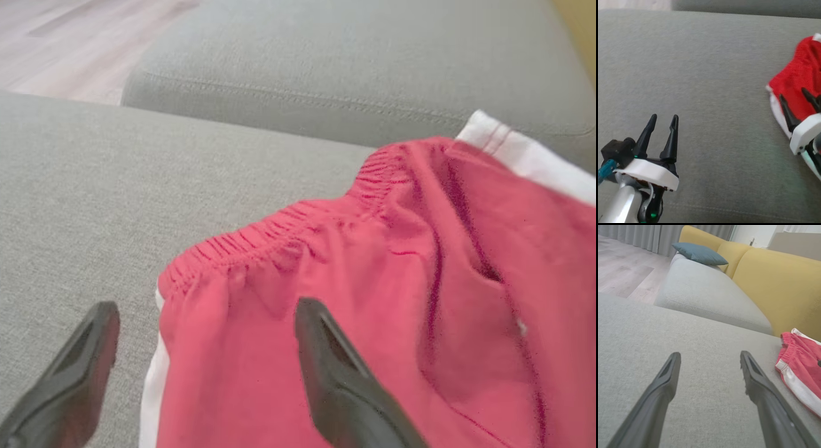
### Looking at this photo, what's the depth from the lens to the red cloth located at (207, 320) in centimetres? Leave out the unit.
13.7

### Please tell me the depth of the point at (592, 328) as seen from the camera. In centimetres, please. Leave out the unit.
15.7

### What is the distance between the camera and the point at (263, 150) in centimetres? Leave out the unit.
33.1

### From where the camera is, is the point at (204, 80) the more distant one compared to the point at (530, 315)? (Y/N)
Y.

